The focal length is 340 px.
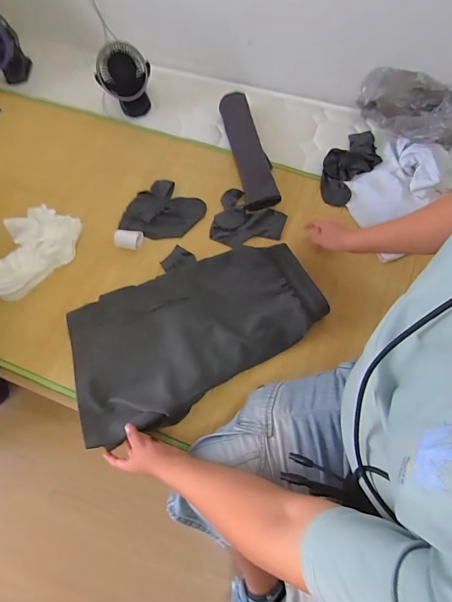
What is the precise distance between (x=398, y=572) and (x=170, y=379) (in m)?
0.521

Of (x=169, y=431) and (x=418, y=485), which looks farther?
(x=169, y=431)

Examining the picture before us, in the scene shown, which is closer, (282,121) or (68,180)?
(68,180)

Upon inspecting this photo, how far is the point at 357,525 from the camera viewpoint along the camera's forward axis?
29.7 centimetres

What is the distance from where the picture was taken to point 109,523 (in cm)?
93.3

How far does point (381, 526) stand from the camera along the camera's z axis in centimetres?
29.8

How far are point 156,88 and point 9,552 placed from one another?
142.3cm

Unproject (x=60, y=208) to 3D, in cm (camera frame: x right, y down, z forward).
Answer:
(-45.9, -25.8, 92.9)

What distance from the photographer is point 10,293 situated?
2.553 feet

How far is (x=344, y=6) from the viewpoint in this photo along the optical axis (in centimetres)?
99.7

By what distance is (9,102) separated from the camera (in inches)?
42.89

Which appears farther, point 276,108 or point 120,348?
point 276,108

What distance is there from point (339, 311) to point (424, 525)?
1.889 ft

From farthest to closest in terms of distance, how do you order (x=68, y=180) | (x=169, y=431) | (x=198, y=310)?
(x=68, y=180), (x=198, y=310), (x=169, y=431)

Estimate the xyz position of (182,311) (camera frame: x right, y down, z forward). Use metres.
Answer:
(-0.096, 0.024, 0.743)

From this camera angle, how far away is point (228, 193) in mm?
882

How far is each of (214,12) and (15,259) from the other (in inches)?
37.64

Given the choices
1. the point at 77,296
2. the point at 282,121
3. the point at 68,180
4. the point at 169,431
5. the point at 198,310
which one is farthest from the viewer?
the point at 282,121

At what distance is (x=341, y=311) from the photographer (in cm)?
77.2

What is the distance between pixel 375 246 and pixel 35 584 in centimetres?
118.7

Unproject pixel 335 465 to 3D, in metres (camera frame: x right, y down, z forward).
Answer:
(0.165, 0.249, 0.508)

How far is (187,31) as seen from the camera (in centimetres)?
105.3

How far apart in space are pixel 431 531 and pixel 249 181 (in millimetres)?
824
